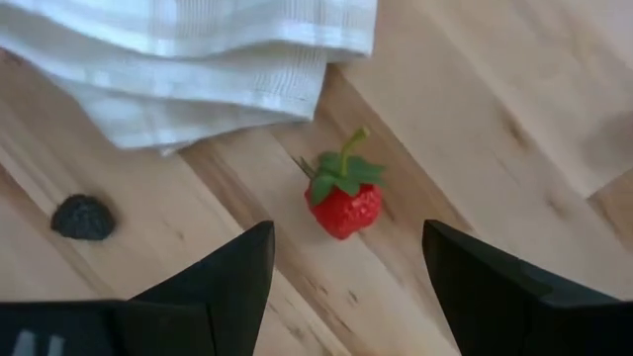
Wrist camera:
Input: I need to know which is nearer the camera, the dark berry at (83, 218) or the strawberry at (343, 202).
Options: the strawberry | the dark berry
Output: the strawberry
Input: What distance is there between the spot at (145, 144) and the dark berry at (83, 218)?
Options: 0.10 m | 0.06 m
Output: 0.06 m
Input: What distance is the spot at (145, 144) from the camera at?
Options: 0.14 m | 0.25 m | 0.05 m | 0.08 m
Output: 0.14 m
Input: Would you say the spot at (102, 155) or the spot at (258, 85) is farther from the camera?
Options: the spot at (102, 155) | the spot at (258, 85)
Output: the spot at (102, 155)
Input: Does the gap between the lens and the spot at (123, 224) exceed 0.3 m?
Options: Yes | No
Output: No
Input: Less than 0.3 m between the lens and the spot at (547, 113)?
Options: No | Yes
Output: Yes
Input: Find the depth of the spot at (506, 96).
Options: 0.21 m | 0.14 m | 0.09 m
Output: 0.14 m
Input: How far into the scene is the spot at (133, 66), counting from the camera?
Options: 0.13 m | 0.07 m
Output: 0.13 m
